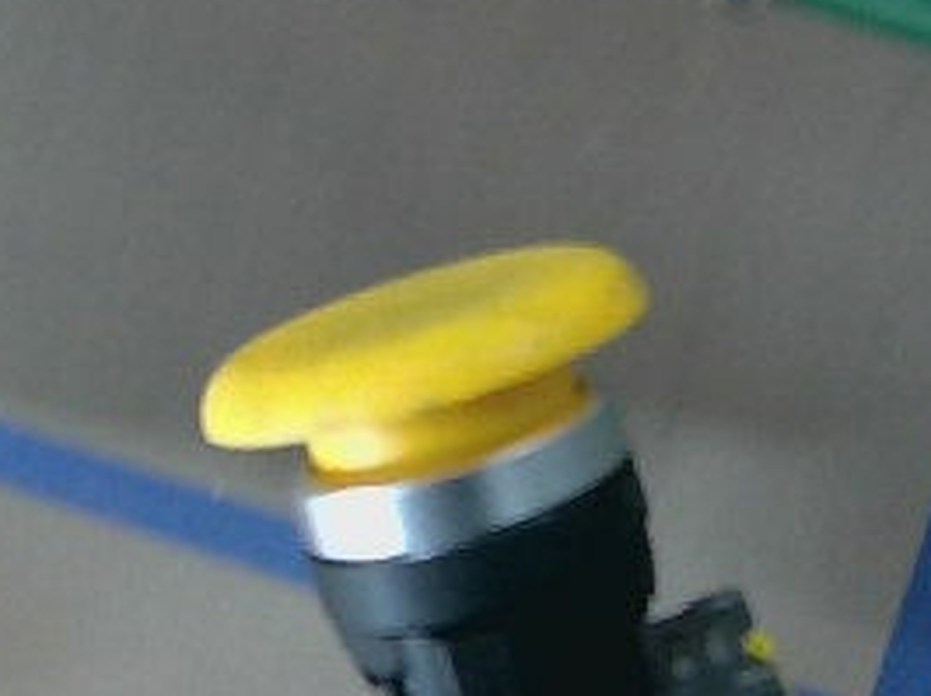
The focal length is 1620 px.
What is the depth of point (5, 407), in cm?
26.9
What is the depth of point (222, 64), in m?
0.265
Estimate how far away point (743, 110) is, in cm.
26.3
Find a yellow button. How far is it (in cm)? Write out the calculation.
Pixel: (432, 368)
Endpoints: (219, 443), (644, 302)
Apparent size = √((644 − 219)² + (443 − 302)²) = 448 px
True size ≈ 4.0 cm
Depth = focal length × true size / apparent size = 1620 × 4.0 / 448 = 14.5 cm
